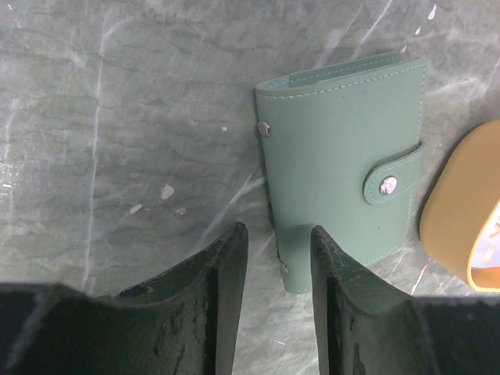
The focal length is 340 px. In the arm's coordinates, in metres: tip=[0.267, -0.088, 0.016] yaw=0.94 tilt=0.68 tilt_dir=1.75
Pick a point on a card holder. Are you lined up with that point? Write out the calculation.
Card holder: pixel (341, 111)
Going straight down, the gripper lands at: (273, 223)
Error right in the picture ~ 0.017 m
Error up in the picture ~ 0.052 m
Picture right, in the arm's axes = (cos(yaw), sin(yaw)) = (cos(0.94), sin(0.94)) = (0.590, 0.808)
Picture up, in the arm's axes = (-sin(yaw), cos(yaw)) = (-0.808, 0.590)
Move = error right * picture right + error up * picture up = 0.017 * (0.590, 0.808) + 0.052 * (-0.808, 0.590) = (-0.032, 0.044) m
Target = tip + move = (0.267, -0.088) + (-0.032, 0.044) = (0.235, -0.044) m
Length of the move = sqrt((-0.032)**2 + 0.044**2) = 0.054 m
Lined up (within 0.02 m)? 0.054 >= 0.02, so no
